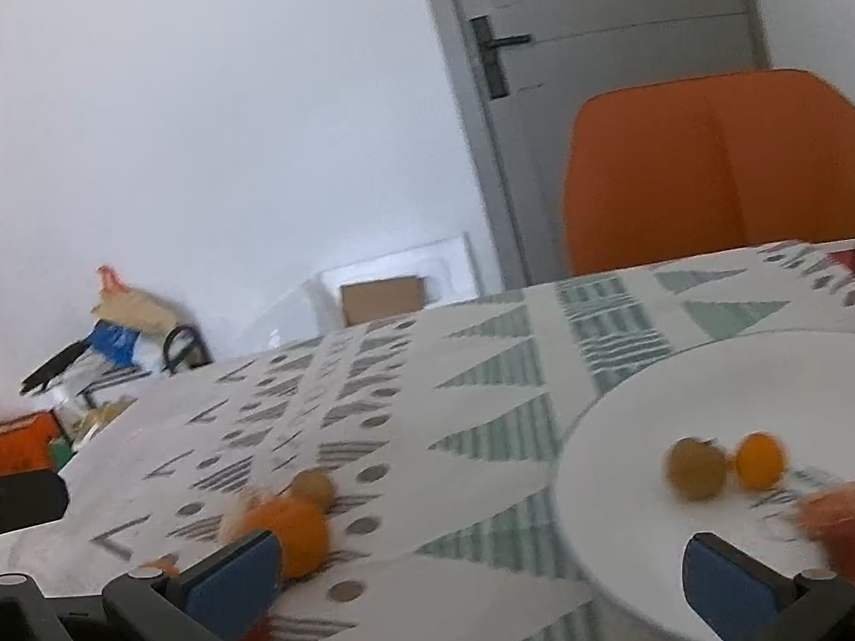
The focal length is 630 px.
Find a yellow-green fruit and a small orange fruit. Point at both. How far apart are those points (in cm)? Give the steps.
Yellow-green fruit: pixel (696, 466), depth: about 25.6 cm
Small orange fruit: pixel (762, 458), depth: about 24.7 cm
Offset across the image: about 2.7 cm
Depth offset = 25.6 - 24.7 = 0.9 cm
Distance = sqrt(offset across the image^2 + depth offset^2) = sqrt(2.7^2 + 0.9^2) = 2.8 cm
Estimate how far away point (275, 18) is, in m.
1.50
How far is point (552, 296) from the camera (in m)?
0.54
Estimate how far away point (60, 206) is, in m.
1.77
